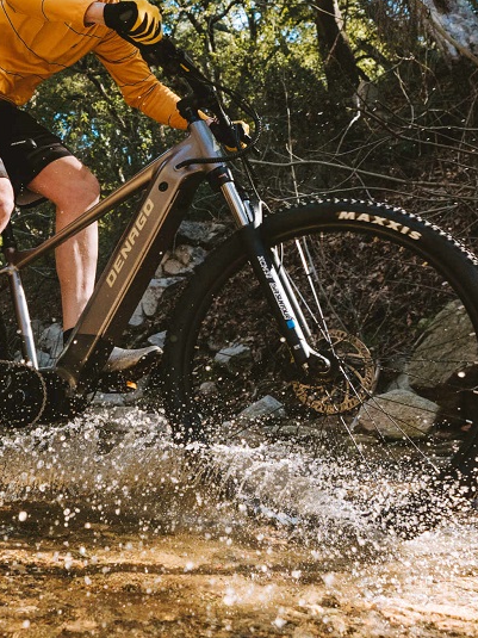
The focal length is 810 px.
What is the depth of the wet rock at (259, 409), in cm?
305.1
